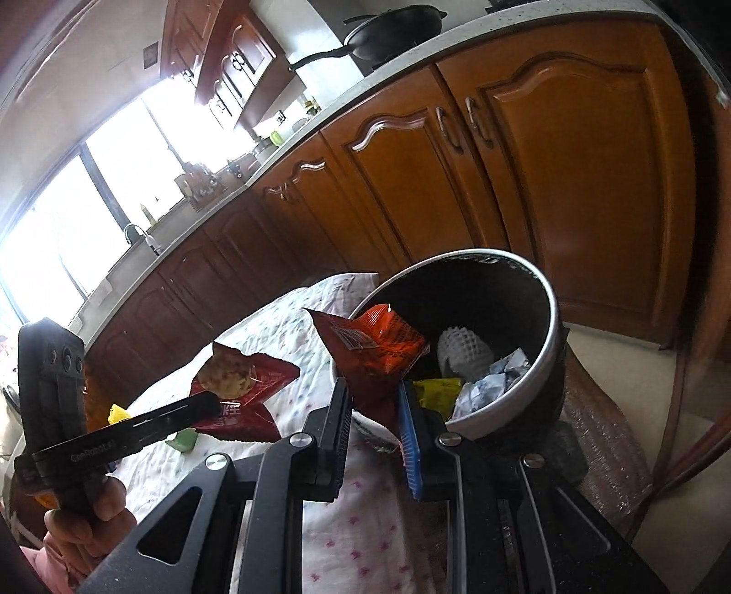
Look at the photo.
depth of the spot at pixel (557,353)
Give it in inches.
6.1 in or so.

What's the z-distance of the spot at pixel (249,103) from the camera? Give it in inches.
Approximately 48.5 in.

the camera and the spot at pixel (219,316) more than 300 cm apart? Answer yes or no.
no

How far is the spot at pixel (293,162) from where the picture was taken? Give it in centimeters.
Approximately 92.1 cm.

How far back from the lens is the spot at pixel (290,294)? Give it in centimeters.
It's about 64.2 cm away.

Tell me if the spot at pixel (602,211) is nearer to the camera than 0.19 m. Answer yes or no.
no

